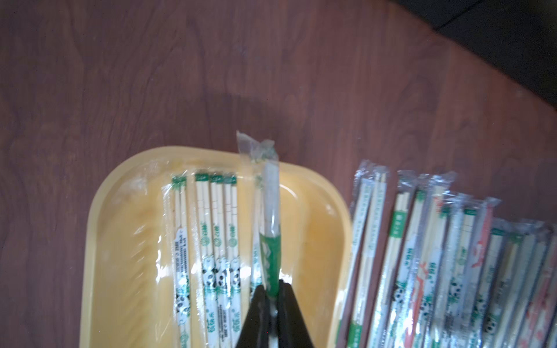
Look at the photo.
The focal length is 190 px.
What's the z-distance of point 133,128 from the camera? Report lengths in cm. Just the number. 16.7
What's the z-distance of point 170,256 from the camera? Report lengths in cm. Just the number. 17.9
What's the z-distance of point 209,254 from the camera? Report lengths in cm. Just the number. 17.9
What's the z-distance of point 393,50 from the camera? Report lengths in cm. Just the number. 18.7
